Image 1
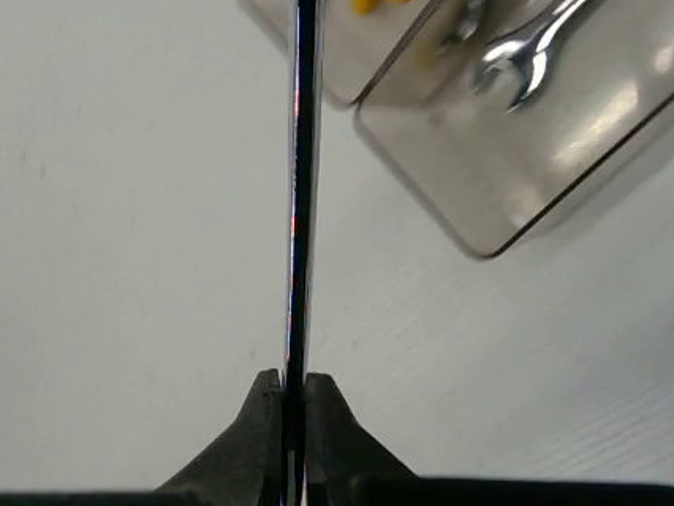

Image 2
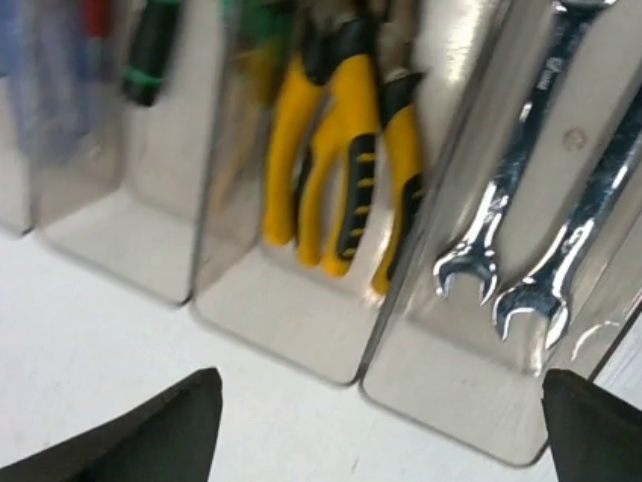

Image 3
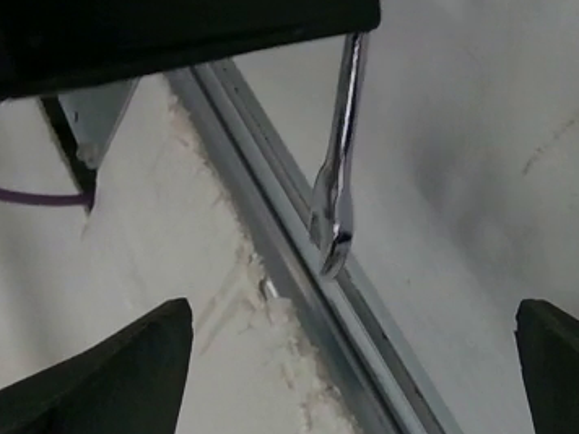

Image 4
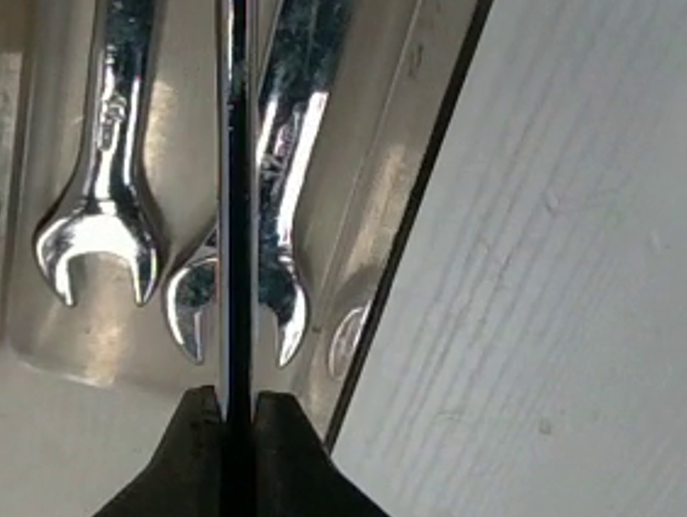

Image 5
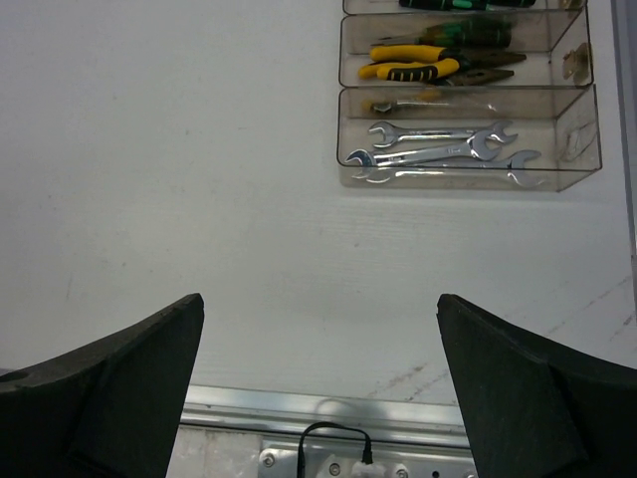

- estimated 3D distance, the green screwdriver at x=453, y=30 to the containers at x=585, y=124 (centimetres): 16
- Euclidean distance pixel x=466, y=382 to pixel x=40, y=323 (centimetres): 45
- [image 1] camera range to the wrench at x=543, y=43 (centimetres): 26
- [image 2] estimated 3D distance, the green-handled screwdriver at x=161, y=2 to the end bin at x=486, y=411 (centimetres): 24
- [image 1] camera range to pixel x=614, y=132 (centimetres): 25
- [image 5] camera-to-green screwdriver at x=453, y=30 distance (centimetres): 41
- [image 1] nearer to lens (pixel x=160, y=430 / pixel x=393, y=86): pixel x=393, y=86
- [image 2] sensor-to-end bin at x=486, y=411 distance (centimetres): 29
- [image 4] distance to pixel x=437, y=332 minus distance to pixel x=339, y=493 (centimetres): 12
